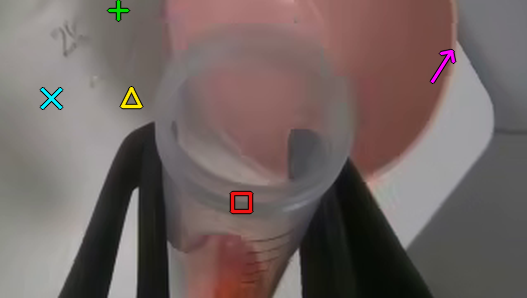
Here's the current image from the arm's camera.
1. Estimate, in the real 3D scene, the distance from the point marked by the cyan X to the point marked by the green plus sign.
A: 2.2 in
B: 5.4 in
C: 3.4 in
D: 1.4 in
A
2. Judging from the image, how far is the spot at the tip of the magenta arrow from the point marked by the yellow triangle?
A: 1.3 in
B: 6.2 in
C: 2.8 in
B
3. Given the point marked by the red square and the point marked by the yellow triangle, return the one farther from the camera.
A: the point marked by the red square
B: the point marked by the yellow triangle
B
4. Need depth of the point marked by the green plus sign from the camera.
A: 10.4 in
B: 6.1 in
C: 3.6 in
A
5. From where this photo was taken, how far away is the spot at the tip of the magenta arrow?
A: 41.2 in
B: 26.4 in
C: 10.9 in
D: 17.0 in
C
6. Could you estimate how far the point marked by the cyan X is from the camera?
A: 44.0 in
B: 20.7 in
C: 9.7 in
C
